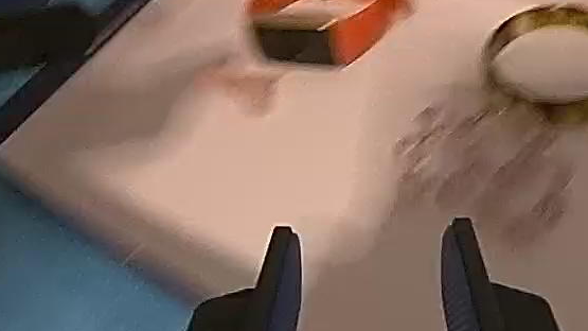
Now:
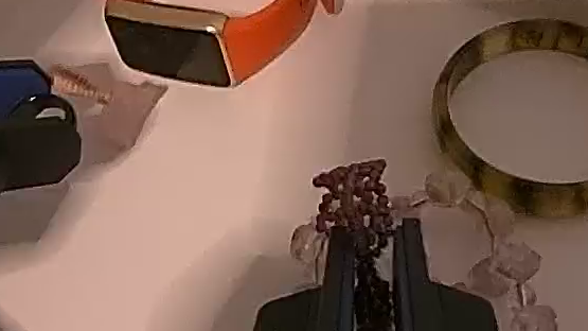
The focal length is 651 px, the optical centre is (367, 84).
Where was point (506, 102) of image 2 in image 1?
[533, 59]
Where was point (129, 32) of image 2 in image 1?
[264, 34]
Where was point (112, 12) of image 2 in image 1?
[251, 21]
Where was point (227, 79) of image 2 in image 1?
[334, 61]
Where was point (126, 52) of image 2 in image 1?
[260, 51]
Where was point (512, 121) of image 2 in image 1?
[535, 71]
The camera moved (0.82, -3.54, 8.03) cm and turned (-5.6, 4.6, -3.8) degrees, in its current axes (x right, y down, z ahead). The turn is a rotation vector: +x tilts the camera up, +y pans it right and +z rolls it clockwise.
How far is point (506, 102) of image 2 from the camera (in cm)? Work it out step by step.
In image 1: (533, 59)
Lens distortion: small
Corrected for the turn = (533, 59) rotated by (5.6, -4.6, 3.8) degrees = (483, 5)
Shift in y = 5 - 102 = -97 px
Pixels from centre = 5 - 84 = -79 px
Depth = (focal length * move down - pixels from centre * move ahead) / shift = (651 * (-3.54) - (-79) * 8.03) / (-97) = (-2304.54 - (-634.37)) / (-97) = -1670.17 / (-97) = 17.2 cm
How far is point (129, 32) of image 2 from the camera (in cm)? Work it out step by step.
In image 1: (264, 34)
Lens distortion: too large to triangulate
Depth by eye: about 18.5 cm
